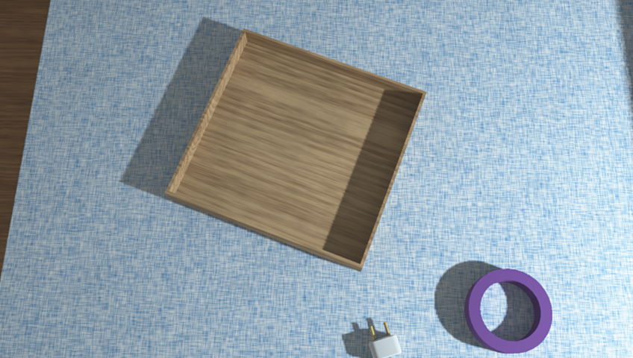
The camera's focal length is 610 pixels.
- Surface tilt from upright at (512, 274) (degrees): 90
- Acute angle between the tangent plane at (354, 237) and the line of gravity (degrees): 90
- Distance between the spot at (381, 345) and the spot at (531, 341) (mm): 185
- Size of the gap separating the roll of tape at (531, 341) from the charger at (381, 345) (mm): 94
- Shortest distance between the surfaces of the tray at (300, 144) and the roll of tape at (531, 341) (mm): 140
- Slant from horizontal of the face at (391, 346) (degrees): 1
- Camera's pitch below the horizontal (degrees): 73
